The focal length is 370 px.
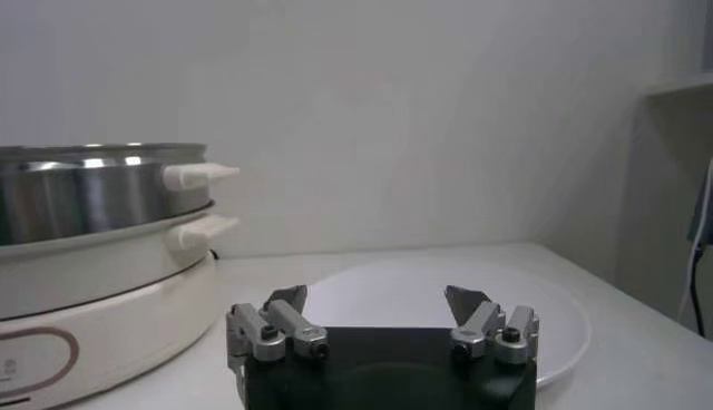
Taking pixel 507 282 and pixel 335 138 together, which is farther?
pixel 335 138

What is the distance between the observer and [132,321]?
0.329 metres

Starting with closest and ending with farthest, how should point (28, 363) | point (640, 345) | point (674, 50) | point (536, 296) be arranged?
point (28, 363)
point (640, 345)
point (536, 296)
point (674, 50)

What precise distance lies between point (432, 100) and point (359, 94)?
137 mm

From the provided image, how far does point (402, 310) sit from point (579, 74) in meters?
0.554

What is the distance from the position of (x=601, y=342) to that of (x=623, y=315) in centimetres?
7.6

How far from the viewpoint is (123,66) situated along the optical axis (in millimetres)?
679

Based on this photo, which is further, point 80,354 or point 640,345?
point 640,345

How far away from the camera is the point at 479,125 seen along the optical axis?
0.685 metres

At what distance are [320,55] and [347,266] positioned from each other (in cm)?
38.7

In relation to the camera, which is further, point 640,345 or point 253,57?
point 253,57

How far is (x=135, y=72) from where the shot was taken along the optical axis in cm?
68.1

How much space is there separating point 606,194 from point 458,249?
12.13 inches

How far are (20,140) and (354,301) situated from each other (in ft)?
2.445

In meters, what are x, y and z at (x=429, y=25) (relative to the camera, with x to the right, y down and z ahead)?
(0.124, -0.326, 0.653)

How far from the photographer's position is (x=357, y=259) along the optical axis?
0.686 m

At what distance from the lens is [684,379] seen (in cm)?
30.3

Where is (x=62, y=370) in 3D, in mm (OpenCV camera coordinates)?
(-247, 136, 301)

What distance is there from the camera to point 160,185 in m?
0.345

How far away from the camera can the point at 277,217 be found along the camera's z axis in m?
0.721

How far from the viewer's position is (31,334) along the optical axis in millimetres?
287

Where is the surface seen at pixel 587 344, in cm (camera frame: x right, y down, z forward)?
(19.0, 11.6, 30.3)

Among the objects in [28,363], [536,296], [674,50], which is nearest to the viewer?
[28,363]
